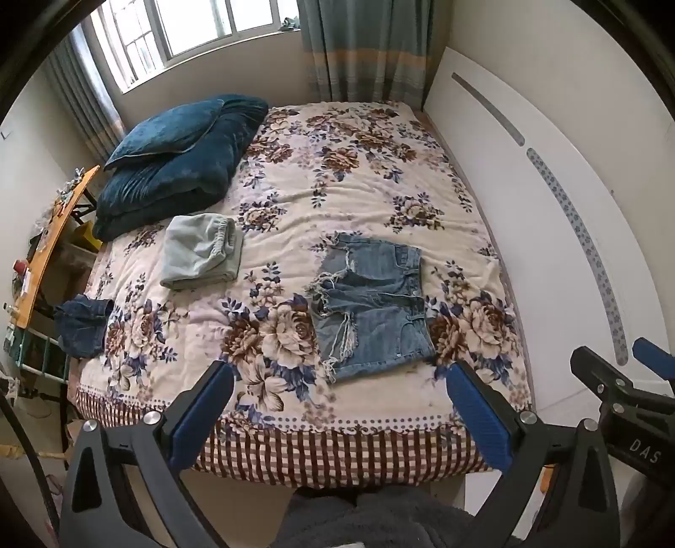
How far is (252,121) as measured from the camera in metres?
1.293

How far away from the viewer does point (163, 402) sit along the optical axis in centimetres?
73.4

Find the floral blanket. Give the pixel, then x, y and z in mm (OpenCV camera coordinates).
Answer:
(295, 202), at (-177, -365, 1134)

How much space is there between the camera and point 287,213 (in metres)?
1.112

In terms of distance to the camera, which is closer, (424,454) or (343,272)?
(424,454)

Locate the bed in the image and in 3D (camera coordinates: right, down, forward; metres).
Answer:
(338, 460), at (0.010, 0.558, 0.689)

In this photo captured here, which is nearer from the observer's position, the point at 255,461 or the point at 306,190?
the point at 255,461

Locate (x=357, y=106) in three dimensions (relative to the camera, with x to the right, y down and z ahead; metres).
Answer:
(0.152, -1.200, 1.469)

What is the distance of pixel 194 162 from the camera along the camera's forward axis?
0.991m

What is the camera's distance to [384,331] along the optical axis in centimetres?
88.6

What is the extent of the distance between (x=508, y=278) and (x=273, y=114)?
1670 mm

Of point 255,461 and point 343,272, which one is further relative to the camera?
point 343,272

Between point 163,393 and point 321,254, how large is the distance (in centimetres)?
82.4

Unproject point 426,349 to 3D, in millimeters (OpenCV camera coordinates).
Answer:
(313, 226, 835)

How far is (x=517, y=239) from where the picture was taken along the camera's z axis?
35.43 inches

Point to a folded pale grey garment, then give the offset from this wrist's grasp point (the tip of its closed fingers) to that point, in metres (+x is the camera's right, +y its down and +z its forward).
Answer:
[203, 253], offset (-0.522, -0.154, 0.806)

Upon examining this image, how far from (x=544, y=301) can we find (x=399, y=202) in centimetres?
76.4

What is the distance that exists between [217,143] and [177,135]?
21.9 centimetres

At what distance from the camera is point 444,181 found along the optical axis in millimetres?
1185

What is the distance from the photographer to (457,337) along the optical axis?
2.843 ft
